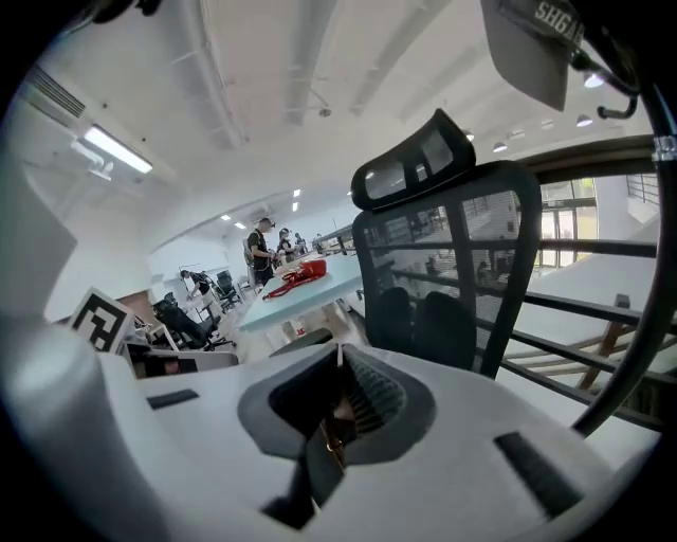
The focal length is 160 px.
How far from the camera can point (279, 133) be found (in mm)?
2633

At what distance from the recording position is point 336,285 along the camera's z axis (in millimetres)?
720

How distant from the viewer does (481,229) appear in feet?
0.746

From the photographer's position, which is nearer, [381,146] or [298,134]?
[298,134]

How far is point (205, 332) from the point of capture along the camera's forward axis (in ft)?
5.361

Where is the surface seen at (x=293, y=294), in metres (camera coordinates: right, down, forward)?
(-0.243, 0.142, 0.800)

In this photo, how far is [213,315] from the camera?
75.52 inches

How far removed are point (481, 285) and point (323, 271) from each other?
827 mm

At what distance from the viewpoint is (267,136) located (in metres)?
2.566

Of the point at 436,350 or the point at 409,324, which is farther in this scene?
the point at 409,324

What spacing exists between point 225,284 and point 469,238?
5.384 meters

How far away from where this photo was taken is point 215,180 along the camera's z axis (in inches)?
98.19

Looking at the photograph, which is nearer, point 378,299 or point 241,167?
point 378,299

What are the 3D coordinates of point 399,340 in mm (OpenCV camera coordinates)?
(176, 219, 437)

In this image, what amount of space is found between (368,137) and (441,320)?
14.481 feet

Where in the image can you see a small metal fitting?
[334,445]

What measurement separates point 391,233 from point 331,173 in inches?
140.04

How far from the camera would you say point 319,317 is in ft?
7.007
